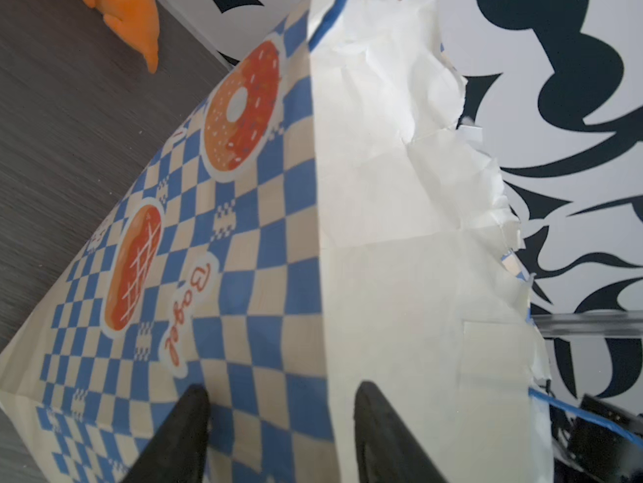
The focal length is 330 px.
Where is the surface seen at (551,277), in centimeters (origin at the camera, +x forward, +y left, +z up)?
(71.2, -44.1, -6.2)

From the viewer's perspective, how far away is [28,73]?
0.258 meters

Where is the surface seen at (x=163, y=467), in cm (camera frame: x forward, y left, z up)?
(6.4, 3.1, -4.1)

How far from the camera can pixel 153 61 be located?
1.019 feet

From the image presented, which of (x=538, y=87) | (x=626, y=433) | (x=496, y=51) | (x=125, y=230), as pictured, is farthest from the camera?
(x=538, y=87)

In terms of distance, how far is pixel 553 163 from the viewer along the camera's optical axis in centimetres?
49.9

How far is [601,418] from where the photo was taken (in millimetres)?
329

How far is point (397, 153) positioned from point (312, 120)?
164 millimetres

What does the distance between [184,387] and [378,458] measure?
0.055 metres

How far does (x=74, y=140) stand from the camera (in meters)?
0.278

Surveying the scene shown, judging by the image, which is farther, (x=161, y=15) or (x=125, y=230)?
(x=161, y=15)

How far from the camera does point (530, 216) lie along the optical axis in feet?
1.942

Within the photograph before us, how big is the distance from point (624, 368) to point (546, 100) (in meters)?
0.569

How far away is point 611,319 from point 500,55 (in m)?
0.622

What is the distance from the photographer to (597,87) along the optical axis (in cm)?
40.3

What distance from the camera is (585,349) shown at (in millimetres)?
774

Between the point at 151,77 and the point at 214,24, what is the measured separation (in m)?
0.132

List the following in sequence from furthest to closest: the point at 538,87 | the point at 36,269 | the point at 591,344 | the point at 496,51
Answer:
the point at 591,344
the point at 538,87
the point at 496,51
the point at 36,269

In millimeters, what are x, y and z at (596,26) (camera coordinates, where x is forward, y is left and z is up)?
(353, -272, 203)

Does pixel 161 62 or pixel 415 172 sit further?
pixel 161 62

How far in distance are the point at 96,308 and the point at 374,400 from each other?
0.435 feet

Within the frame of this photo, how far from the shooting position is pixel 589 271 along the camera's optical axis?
2.214 ft

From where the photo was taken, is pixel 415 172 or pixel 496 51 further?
pixel 496 51
